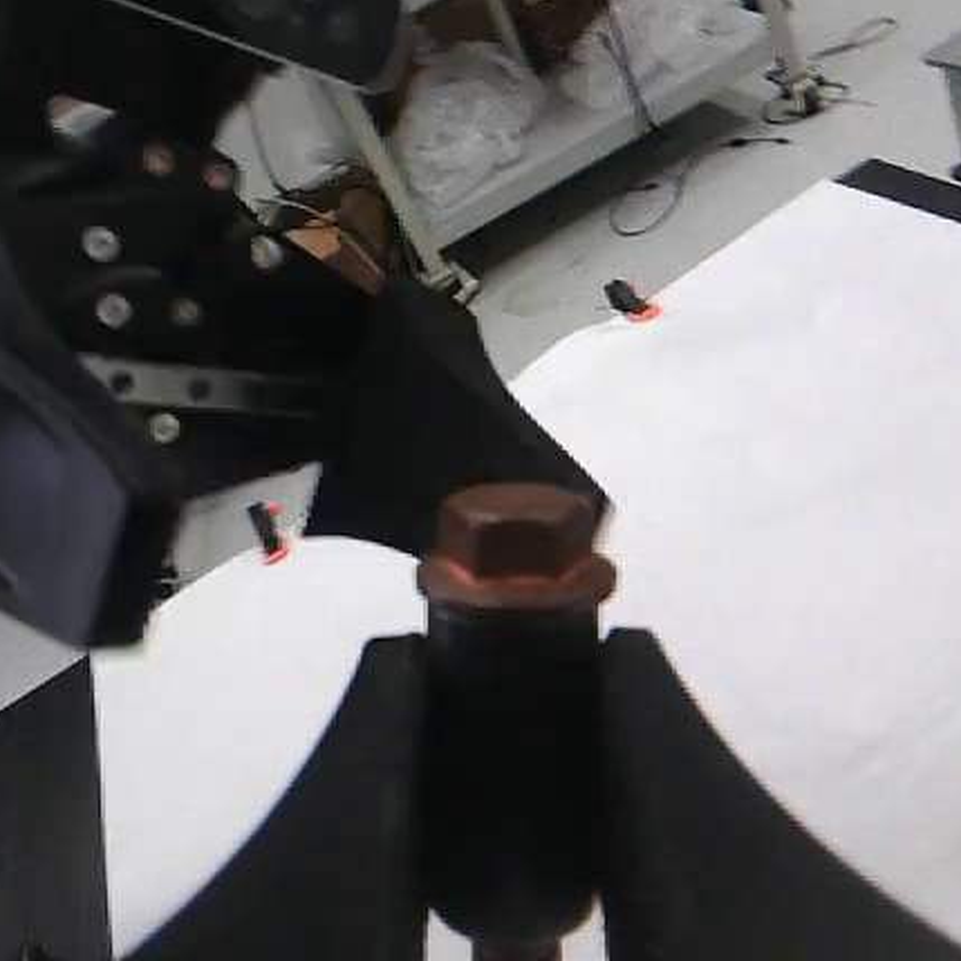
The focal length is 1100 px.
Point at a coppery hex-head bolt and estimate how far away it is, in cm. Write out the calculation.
Position in the image: (516, 540)
Edge pixels: (517, 484), (517, 608)
Span in pixels = 608 - 484 = 124 px
Actual span ≈ 1.2 cm
Distance from the camera = focal length × actual span / span in pixels = 1100 × 1.2 / 124 = 10.6 cm
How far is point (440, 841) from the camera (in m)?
0.09
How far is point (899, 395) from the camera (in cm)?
58.6
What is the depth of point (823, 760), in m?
0.44
